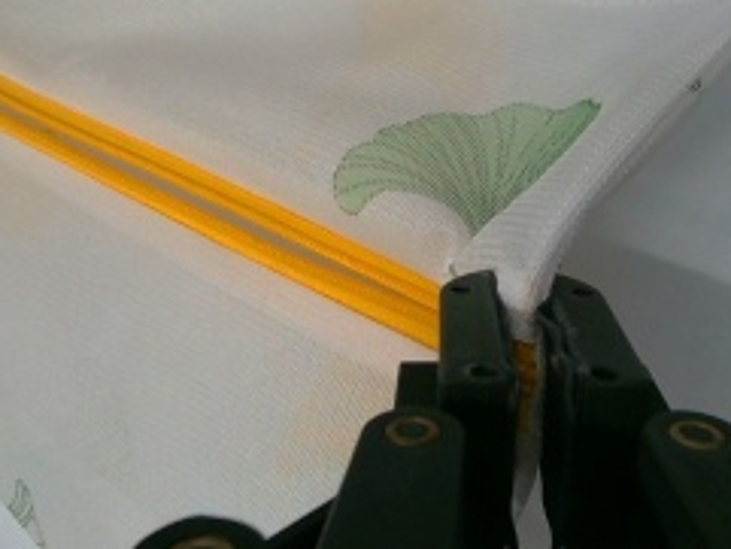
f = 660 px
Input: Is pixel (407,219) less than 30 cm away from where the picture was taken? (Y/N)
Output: Y
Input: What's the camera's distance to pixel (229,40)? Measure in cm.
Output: From the lens, pixel (229,40) is about 18.0 cm away.
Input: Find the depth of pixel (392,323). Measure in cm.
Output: Seen from the camera, pixel (392,323) lies at a depth of 12.1 cm.
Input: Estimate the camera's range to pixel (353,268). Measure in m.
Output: In this image, the depth of pixel (353,268) is roughly 0.132 m.
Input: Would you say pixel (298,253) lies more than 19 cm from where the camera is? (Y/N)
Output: N
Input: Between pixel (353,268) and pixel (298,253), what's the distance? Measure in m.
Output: Between pixel (353,268) and pixel (298,253), the distance is 0.017 m.
